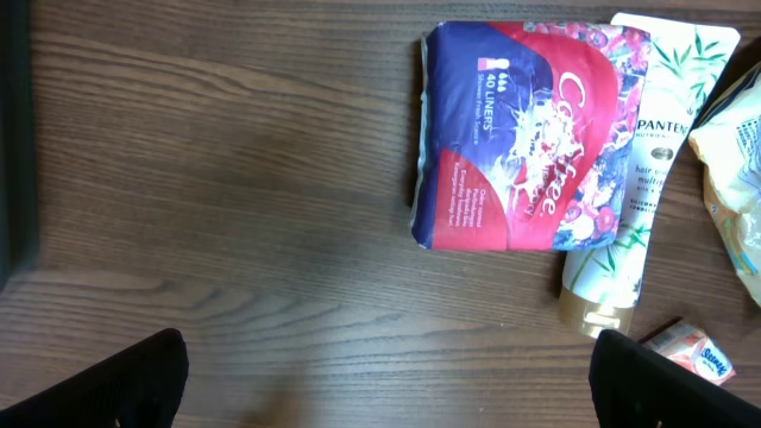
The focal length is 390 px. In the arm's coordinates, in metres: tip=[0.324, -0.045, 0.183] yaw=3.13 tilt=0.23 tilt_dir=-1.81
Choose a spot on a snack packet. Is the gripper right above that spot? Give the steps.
Snack packet: pixel (683, 344)
Where the gripper would land: (367, 199)
Offset right in the picture ≈ 0.248 m
Offset up in the picture ≈ -0.112 m
Picture right, in the arm's axes = (cos(yaw), sin(yaw)) = (cos(3.13), sin(3.13)) = (-1.000, 0.012)
Picture up, in the arm's axes = (-sin(yaw), cos(yaw)) = (-0.012, -1.000)
Move = offset right · picture right + offset up · picture up = 0.248 · (-1.000, 0.012) + (-0.112) · (-0.012, -1.000) = (-0.247, 0.115) m
New position = tip + move = (0.324, -0.045) + (-0.247, 0.115) = (0.077, 0.070) m
Length of the move = √((-0.247)² + 0.115²) = 0.272 m
Lined up (within 0.02 m)? 0.272 ≥ 0.02, so no
